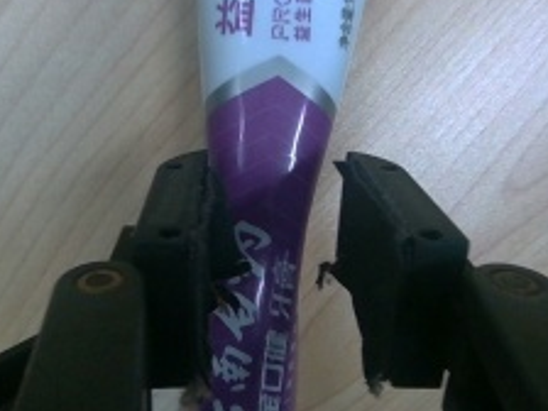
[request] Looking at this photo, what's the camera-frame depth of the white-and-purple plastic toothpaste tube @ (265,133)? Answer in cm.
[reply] Somewhere near 10.8 cm.
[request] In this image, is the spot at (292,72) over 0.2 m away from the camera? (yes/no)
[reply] no
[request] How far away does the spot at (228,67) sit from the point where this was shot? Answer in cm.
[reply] 10.8 cm, roughly.
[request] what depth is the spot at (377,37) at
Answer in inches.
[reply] About 5.1 in.
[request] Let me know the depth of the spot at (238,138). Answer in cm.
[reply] Looks like 10.9 cm.
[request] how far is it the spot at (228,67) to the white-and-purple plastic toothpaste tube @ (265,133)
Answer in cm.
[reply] Just about 1.6 cm.
